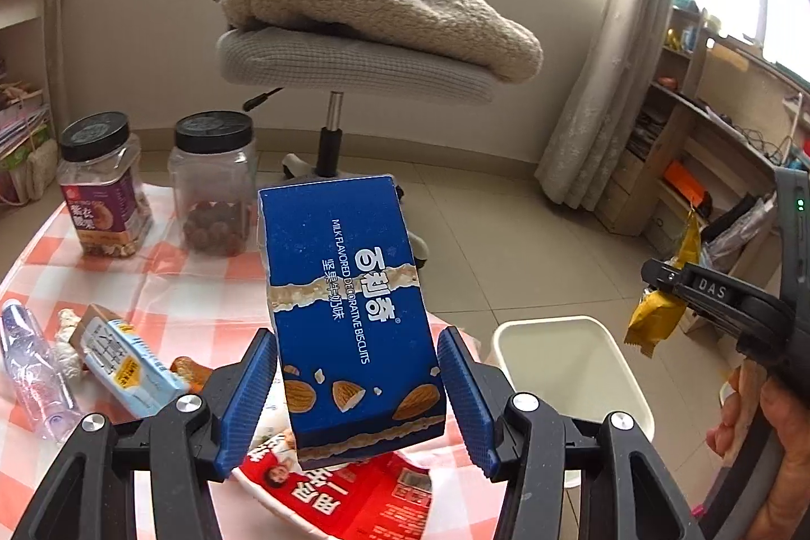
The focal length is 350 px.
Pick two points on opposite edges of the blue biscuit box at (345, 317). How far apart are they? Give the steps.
True span ~ 5.2 cm
Opposite edges: (275, 331), (422, 303)
Span in the image = sqrt((422 - 275)**2 + (331 - 303)**2) = 150 px
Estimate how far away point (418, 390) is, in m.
0.111
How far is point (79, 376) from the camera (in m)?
0.233
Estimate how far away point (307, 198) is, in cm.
12.6
